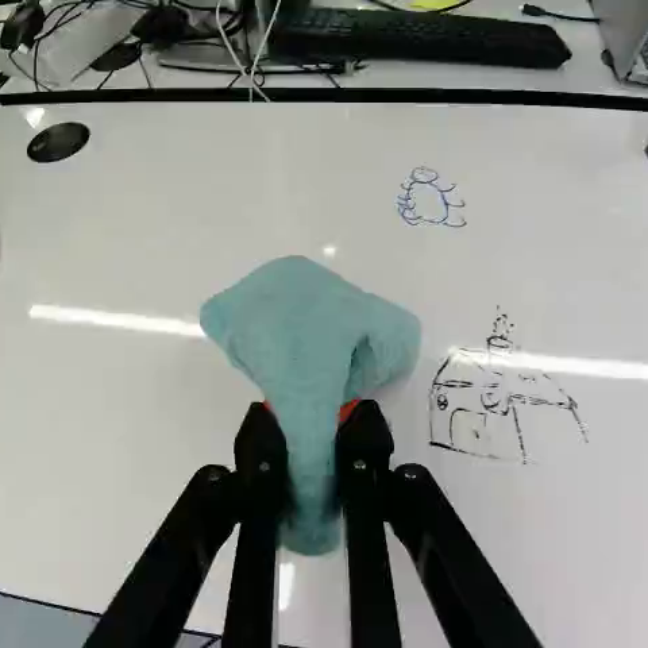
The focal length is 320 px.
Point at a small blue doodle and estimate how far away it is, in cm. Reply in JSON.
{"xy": [431, 201], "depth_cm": 36.9}
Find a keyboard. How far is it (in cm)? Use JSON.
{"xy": [419, 38], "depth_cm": 46.4}
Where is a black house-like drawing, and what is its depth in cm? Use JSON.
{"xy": [500, 407], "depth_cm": 26.6}
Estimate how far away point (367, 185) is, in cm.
38.4
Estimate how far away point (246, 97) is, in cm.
47.8
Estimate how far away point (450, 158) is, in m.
0.398
